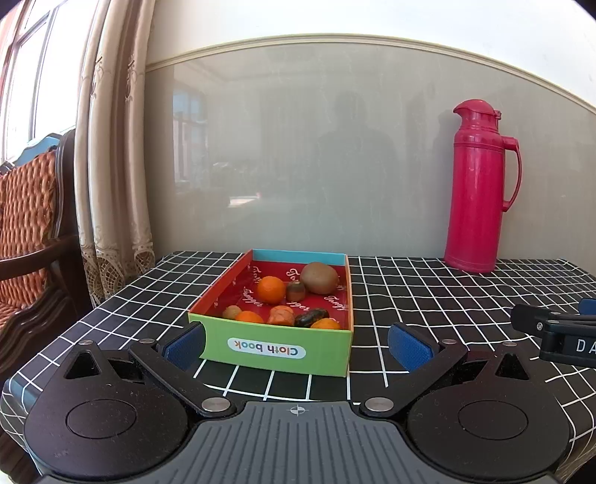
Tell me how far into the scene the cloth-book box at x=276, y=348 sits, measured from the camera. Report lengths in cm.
26.3 cm
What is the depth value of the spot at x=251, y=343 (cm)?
26.5 cm
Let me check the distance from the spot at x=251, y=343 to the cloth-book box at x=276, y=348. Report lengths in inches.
1.0 in
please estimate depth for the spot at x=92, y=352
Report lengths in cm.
7.1 cm
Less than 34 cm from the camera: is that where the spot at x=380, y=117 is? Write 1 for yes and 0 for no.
0
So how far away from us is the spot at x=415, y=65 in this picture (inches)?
20.7 in
